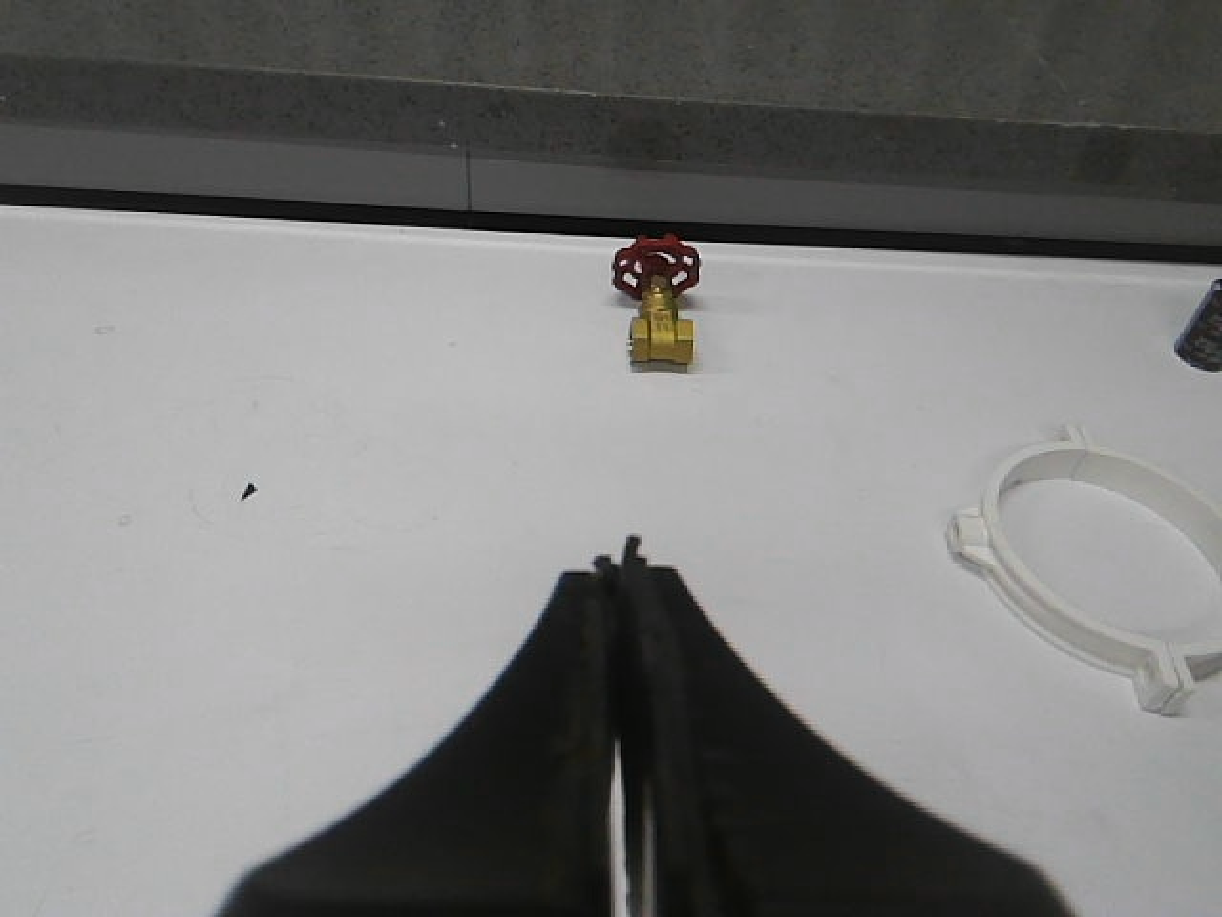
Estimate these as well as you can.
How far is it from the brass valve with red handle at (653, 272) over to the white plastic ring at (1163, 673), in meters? 0.315
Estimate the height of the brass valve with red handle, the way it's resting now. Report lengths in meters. 0.041
